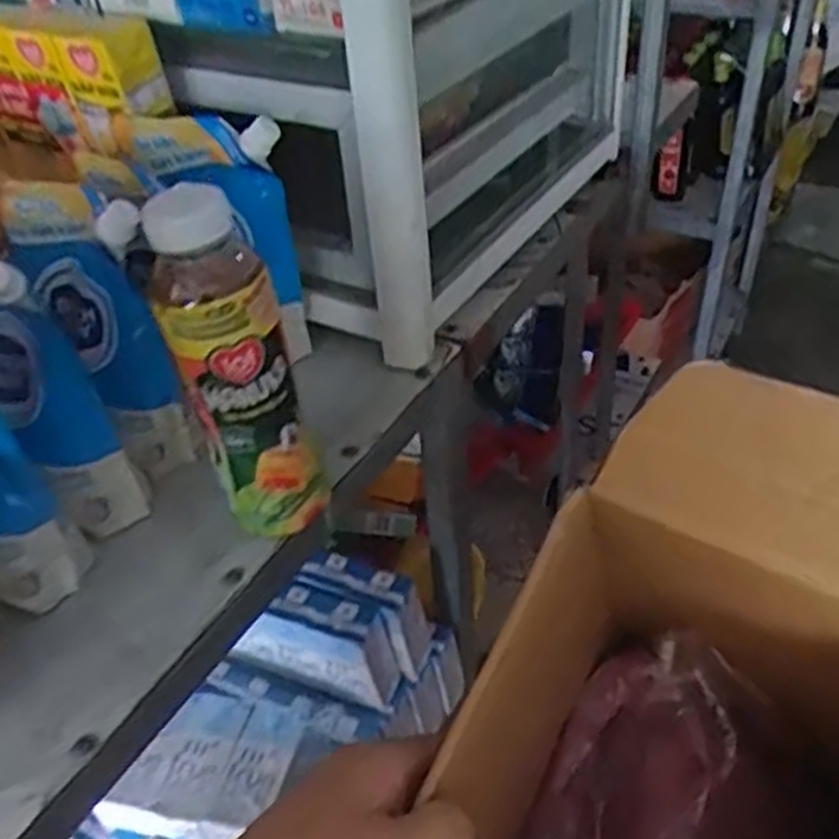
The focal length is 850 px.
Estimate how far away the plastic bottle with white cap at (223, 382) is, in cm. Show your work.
Edge pixels: (168, 186), (305, 527)
Physical size ≈ 19.5 cm
Size in the image = √((305 − 168)² + (527 − 186)²) = 367 px
Depth = focal length × physical size ÷ size in the image = 850 × 19.5 ÷ 367 = 45.2 cm
